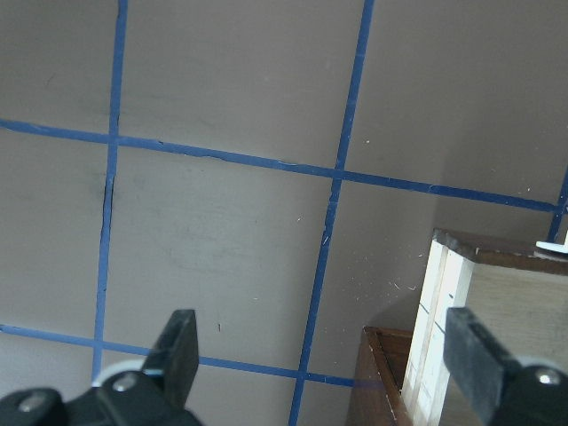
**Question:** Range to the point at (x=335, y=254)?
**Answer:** 44.7 cm

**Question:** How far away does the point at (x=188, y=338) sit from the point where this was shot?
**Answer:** 13.3 cm

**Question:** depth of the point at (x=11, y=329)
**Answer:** 47.1 cm

